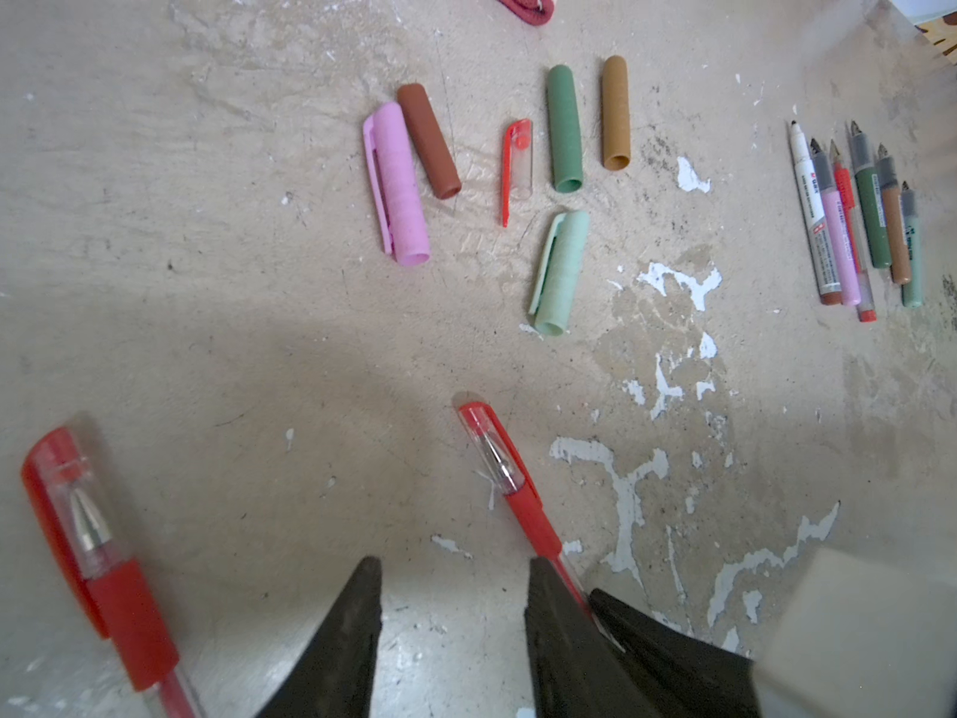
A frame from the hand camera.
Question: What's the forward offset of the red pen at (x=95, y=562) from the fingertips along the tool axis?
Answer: ~0.5 cm

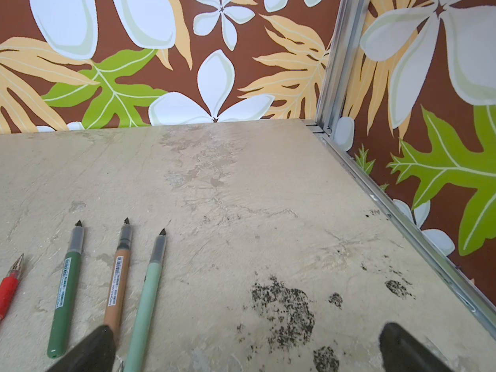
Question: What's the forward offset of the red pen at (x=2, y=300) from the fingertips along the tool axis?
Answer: ~7.7 cm

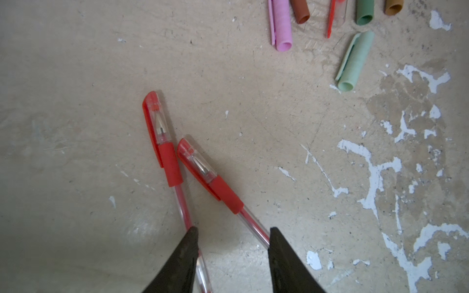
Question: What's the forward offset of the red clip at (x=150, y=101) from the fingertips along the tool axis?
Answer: ~5.6 cm

